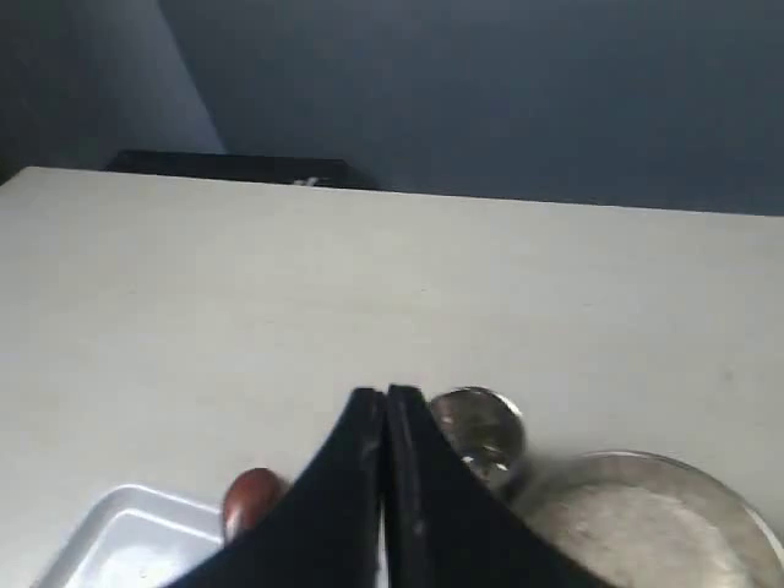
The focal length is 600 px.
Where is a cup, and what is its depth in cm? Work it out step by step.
Pixel: (480, 429)
Opposite edges: (456, 389), (515, 467)
Span in the image = √((515 - 456)² + (467 - 389)²) = 98 px
Actual span ≈ 5.9 cm
Distance = focal length · actual span / span in the image = 600 · 5.9 / 98 = 36.1 cm
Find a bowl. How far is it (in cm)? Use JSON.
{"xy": [637, 521], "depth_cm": 32.6}
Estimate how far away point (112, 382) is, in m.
0.564
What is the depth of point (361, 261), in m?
0.619
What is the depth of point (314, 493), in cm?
7.9
